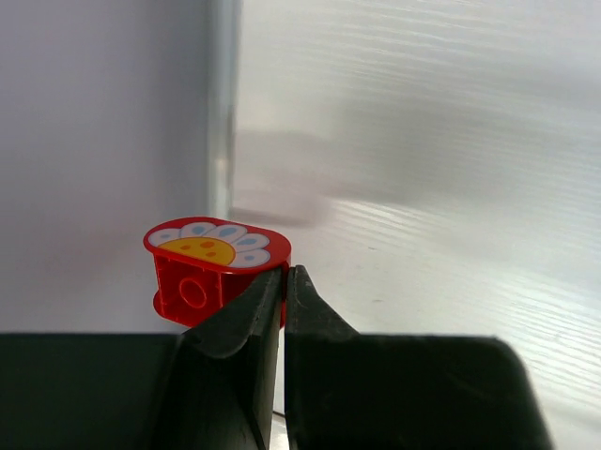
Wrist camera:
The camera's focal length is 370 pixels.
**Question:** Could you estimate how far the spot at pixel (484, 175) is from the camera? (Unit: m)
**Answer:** 0.153m

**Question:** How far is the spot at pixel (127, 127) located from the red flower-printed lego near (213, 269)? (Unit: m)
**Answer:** 0.100m

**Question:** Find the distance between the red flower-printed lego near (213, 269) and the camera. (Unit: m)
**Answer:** 0.130m

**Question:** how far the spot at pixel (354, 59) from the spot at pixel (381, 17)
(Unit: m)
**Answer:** 0.018m

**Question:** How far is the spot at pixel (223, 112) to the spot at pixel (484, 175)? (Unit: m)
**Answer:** 0.125m

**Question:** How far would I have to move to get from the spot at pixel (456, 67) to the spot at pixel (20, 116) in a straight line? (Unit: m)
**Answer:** 0.203m

